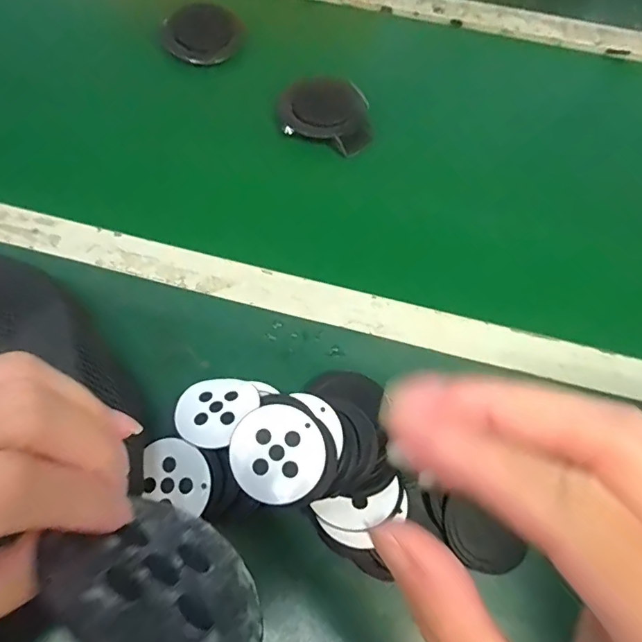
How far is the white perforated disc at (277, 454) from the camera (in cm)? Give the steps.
Endpoints: (277, 403), (277, 506)
True size: about 6.8 cm
Size in the image = 506 - 403 = 103 px
Focal length: about 480 px
Distance from the camera = focal length * true size / size in the image = 480 * 6.8 / 103 = 31.7 cm
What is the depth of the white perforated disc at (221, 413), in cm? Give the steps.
Endpoints: (176, 404), (259, 404)
True size: about 6.0 cm
Size in the image = 259 - 176 = 83 px
Distance from the camera = focal length * true size / size in the image = 480 * 6.0 / 83 = 34.7 cm
